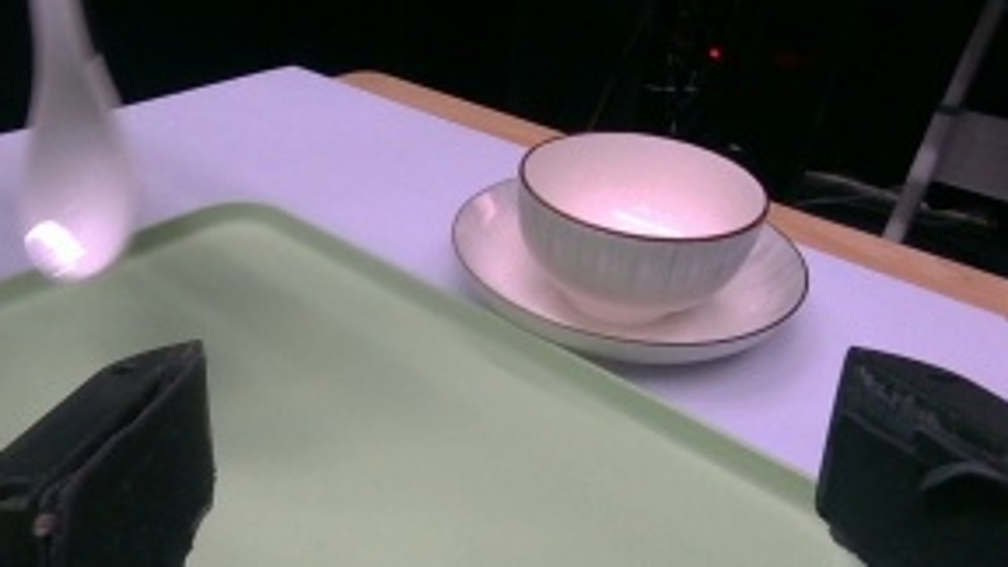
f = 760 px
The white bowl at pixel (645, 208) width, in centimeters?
The estimated width of the white bowl at pixel (645, 208) is 9.9 cm.
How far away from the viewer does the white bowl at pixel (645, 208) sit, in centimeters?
The white bowl at pixel (645, 208) lies at roughly 38.8 cm from the camera.
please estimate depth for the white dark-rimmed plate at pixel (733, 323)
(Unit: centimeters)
The camera is separated from the white dark-rimmed plate at pixel (733, 323) by 35.8 cm.
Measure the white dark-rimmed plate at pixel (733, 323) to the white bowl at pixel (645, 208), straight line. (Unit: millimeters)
distance from the white dark-rimmed plate at pixel (733, 323) to the white bowl at pixel (645, 208) is roughly 75 mm
